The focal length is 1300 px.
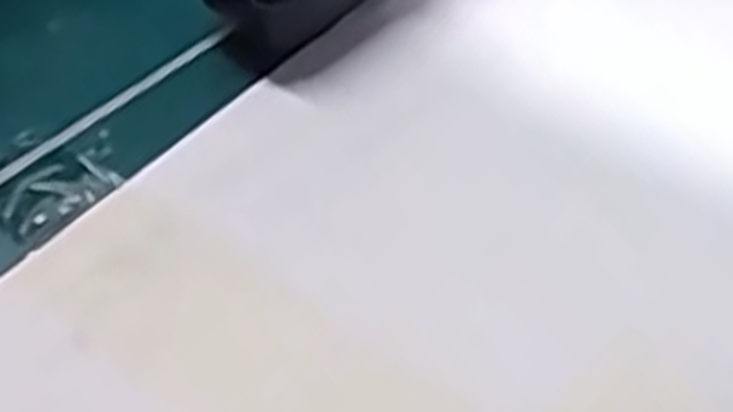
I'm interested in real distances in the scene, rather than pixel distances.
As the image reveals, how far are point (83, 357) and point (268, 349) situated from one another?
0.047 m

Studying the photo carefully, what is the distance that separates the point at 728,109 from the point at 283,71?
137 millimetres

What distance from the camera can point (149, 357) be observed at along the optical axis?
0.337m

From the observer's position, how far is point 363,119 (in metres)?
0.389

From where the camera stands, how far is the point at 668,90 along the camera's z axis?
0.394 m

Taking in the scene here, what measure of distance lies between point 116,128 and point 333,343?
4.03 inches

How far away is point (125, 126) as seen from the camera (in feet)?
1.294

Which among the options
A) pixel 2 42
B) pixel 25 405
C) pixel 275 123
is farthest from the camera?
pixel 2 42

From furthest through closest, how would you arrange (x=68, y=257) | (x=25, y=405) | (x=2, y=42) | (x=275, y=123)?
(x=2, y=42) → (x=275, y=123) → (x=68, y=257) → (x=25, y=405)

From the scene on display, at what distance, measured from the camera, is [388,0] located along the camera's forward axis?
0.417 meters

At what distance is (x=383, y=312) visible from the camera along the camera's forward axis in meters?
0.355

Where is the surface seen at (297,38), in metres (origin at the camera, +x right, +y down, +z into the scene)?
(-0.022, -0.054, 0.415)

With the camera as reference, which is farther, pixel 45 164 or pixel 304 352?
pixel 45 164

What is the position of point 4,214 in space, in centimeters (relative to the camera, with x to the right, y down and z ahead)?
(-10.2, 0.2, 36.7)

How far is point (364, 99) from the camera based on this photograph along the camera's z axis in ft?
1.292

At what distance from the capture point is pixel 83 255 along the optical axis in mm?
354

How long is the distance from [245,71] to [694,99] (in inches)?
5.45

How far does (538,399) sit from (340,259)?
0.216 feet

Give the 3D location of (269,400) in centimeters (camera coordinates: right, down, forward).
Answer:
(-2.5, 5.0, 33.5)

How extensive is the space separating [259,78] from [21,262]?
0.098 metres

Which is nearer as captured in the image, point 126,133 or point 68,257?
point 68,257

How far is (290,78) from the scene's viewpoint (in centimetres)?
40.4

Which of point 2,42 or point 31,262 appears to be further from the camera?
point 2,42
